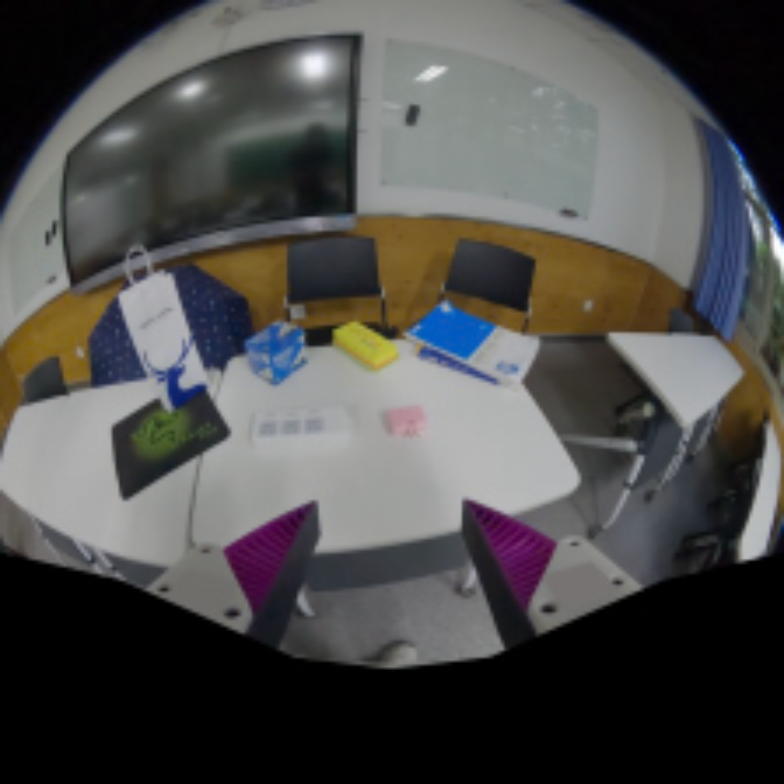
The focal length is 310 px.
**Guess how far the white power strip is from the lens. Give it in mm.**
538 mm.

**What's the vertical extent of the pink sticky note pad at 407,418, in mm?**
22 mm.

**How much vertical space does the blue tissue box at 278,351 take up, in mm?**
89 mm.

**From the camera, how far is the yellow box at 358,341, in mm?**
715 mm.

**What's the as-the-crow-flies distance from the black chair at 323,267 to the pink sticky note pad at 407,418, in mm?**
1022 mm.

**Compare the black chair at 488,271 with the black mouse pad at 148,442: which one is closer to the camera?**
The black mouse pad.

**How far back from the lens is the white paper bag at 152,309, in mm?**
437 mm.

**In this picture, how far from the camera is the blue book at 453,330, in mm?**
794 mm.

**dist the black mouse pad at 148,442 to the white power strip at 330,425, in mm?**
419 mm.

